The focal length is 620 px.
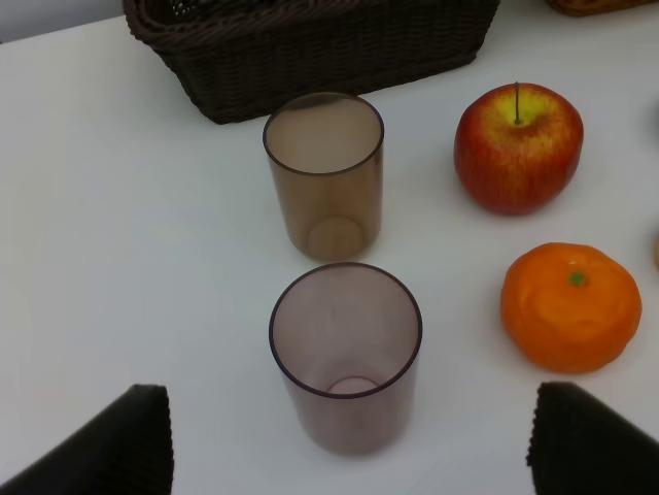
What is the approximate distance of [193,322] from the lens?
40.7 centimetres

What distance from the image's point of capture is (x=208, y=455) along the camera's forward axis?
1.181ft

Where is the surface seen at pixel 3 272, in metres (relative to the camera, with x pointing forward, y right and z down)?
(0.427, -0.224, 0.014)

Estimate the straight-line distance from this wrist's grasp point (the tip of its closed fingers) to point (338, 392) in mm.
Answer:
260

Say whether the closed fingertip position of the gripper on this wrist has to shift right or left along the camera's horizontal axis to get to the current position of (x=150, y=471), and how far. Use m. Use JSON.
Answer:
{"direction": "left", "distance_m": 0.036}

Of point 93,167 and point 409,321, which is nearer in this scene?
point 409,321

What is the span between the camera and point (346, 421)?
0.307 m

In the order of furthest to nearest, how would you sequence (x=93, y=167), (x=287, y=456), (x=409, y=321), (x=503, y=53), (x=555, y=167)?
(x=503, y=53)
(x=93, y=167)
(x=555, y=167)
(x=287, y=456)
(x=409, y=321)

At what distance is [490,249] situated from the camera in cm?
44.4

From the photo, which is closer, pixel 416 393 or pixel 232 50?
pixel 416 393

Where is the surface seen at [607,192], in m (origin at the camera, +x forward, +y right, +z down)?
(0.470, 0.203, -0.044)

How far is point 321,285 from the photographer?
32.4 centimetres

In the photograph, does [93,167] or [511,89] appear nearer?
[511,89]

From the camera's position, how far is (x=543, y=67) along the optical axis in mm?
553

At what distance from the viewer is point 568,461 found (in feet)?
0.349

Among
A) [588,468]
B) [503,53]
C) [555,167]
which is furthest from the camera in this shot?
[503,53]

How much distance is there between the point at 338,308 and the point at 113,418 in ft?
0.787

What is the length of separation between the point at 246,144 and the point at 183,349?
18.5 cm

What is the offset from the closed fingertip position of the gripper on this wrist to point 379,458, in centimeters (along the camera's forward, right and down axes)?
(23.6, 2.2, 8.8)

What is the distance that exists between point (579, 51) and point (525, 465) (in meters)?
0.375

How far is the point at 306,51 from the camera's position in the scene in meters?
0.481

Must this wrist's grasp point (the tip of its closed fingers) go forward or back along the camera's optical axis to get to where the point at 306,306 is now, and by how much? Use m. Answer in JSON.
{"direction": "forward", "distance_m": 0.201}

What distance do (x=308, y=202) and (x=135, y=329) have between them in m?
0.140

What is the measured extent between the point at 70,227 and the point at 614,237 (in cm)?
38.7

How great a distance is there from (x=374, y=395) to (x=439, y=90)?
0.335 m

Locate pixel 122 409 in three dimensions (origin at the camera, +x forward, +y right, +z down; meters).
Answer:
(0.106, -0.036, 0.027)

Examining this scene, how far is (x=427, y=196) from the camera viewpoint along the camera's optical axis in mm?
473
